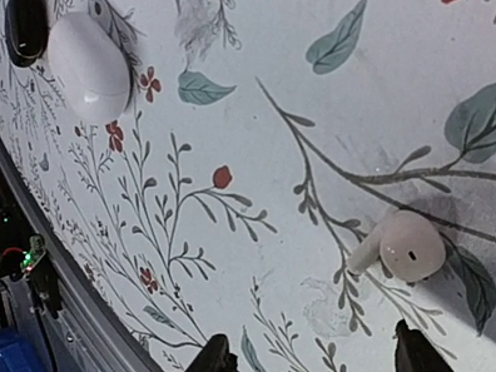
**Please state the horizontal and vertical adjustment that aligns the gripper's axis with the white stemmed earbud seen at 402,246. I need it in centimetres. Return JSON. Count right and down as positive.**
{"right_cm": 2.1, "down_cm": -2.1}

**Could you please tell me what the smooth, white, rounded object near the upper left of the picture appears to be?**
It appears to be a white computer mouse.

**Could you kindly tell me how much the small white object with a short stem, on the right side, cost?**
I can't tell its price from the photo.

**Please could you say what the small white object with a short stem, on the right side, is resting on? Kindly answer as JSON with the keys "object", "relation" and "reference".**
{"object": "small white object with a short stem", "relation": "on", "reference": "white surface with a leaf and flower pattern"}

